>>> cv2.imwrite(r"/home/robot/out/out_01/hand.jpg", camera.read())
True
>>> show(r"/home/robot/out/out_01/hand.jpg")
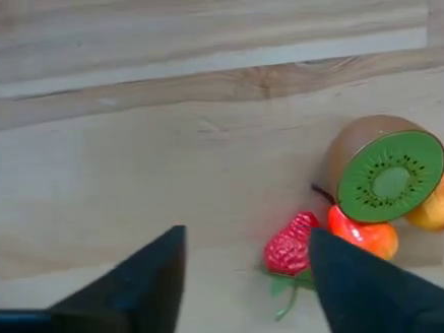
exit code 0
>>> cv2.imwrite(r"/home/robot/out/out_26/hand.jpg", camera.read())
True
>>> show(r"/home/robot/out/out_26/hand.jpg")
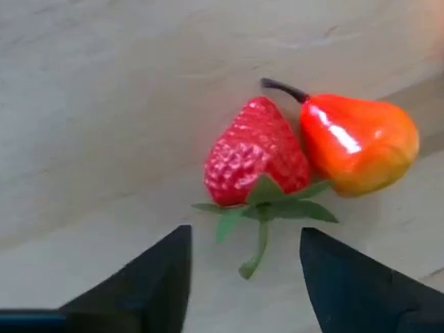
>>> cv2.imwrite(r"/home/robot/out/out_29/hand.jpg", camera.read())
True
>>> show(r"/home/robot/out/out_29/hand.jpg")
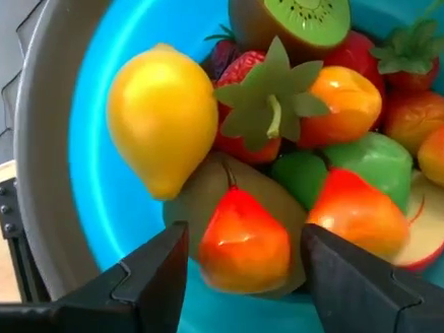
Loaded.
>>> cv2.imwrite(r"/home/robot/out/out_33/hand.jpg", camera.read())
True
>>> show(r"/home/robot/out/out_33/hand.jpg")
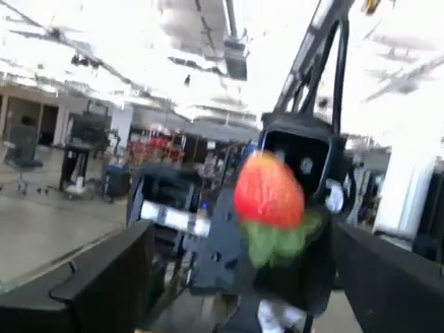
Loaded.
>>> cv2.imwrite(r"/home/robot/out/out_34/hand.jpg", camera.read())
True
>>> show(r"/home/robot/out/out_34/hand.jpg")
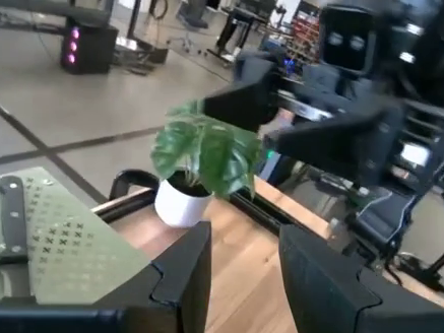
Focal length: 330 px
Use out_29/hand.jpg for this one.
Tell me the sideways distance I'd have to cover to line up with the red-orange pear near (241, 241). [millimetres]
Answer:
left: 2 mm
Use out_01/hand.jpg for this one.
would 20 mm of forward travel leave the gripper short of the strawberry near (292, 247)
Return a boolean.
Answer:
true
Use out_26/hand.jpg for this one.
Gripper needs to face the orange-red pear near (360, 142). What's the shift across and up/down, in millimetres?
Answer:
right: 31 mm / up: 35 mm
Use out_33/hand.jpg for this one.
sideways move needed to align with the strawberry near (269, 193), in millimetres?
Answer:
right: 7 mm
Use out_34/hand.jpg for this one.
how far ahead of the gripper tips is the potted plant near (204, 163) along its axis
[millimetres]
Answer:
346 mm
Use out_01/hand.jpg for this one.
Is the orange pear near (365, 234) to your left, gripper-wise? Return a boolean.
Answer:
false
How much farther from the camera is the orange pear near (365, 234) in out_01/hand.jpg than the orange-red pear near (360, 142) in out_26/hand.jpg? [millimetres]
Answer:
65 mm
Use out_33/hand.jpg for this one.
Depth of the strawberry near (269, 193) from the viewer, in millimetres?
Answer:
102 mm
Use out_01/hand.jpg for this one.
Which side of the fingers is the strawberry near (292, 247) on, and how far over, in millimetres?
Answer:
right: 26 mm
